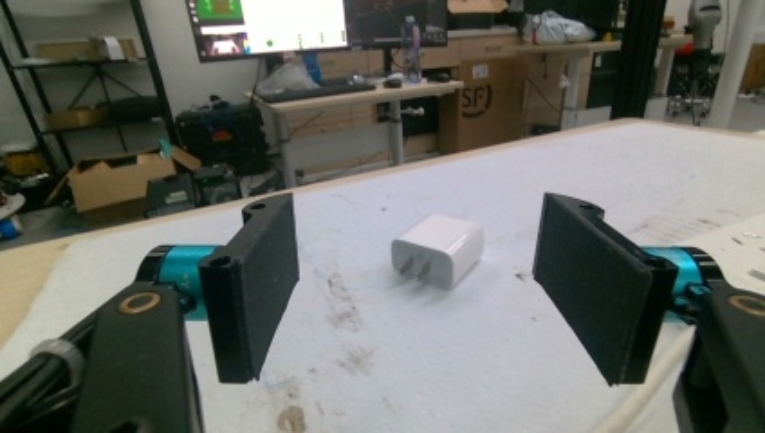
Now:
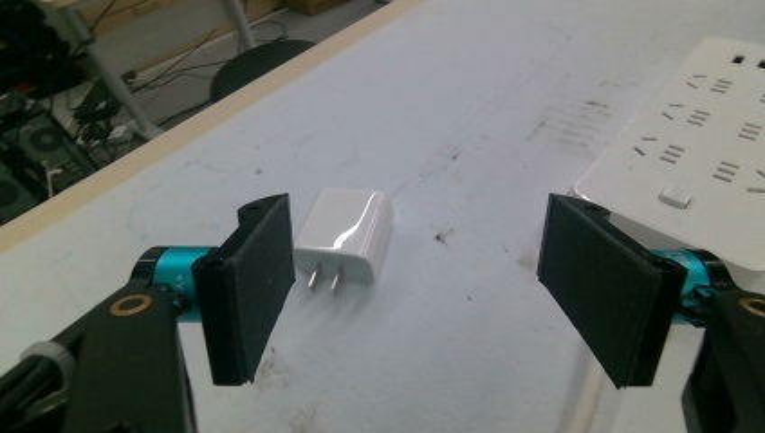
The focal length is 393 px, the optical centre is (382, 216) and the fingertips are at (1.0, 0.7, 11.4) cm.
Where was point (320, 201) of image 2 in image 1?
[427, 220]
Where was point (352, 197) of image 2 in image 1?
[453, 224]
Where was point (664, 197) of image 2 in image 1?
[756, 272]
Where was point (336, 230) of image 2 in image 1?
[433, 236]
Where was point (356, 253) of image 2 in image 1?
[444, 251]
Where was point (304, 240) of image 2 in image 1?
[406, 236]
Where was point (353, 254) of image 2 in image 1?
[442, 251]
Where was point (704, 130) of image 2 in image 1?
out of view
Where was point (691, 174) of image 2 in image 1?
out of view
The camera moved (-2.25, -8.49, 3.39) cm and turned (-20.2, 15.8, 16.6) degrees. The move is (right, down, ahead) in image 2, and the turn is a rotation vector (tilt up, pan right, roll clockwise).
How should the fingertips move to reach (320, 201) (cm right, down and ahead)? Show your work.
In image 1: (427, 220)
Lens distortion: small
With the camera's turn undone = (427, 220) rotated by (20.2, -15.8, -16.6) degrees = (295, 79)
Shift in y = 79 - 201 = -122 px
Pixels from centre = 79 - 216 = -137 px
Depth = (focal length * move down - pixels from centre * move ahead) / shift = (393 * (-8.49) - (-137) * 3.39) / (-122) = (-3336.57 - (-464.43)) / (-122) = -2872.14 / (-122) = 23.5 cm
Right of the camera = (x - centre x) * depth / focal length = (320 - 382) * 23.5 / 393 = -3.7 cm
Down from the camera = (y - centre y) * depth / focal length = (201 - 216) * 23.5 / 393 = -0.9 cm
From the fingertips = (right, down, depth) - fingertips = (-3.7, -0.9, 23.5) - (1.0, 0.7, 11.4) = (-4.7, -1.6, 12.1) cm
Between the fingers? no
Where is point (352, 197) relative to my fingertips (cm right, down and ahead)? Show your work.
In image 1: (453, 224)
Lens distortion: small
With the camera's turn undone = (453, 224) rotated by (20.2, -15.8, -16.6) degrees = (323, 76)
Shift in y = 76 - 197 = -121 px
Pixels from centre = 76 - 216 = -140 px
Depth = (focal length * move down - pixels from centre * move ahead) / shift = (393 * (-8.49) - (-140) * 3.39) / (-121) = (-3336.57 - (-474.6)) / (-121) = -2861.97 / (-121) = 23.7 cm
Right of the camera = (x - centre x) * depth / focal length = (352 - 382) * 23.7 / 393 = -1.8 cm
Down from the camera = (y - centre y) * depth / focal length = (197 - 216) * 23.7 / 393 = -1.1 cm
From the fingertips = (right, down, depth) - fingertips = (-1.8, -1.1, 23.7) - (1.0, 0.7, 11.4) = (-2.8, -1.8, 12.3) cm
Between the fingers? no
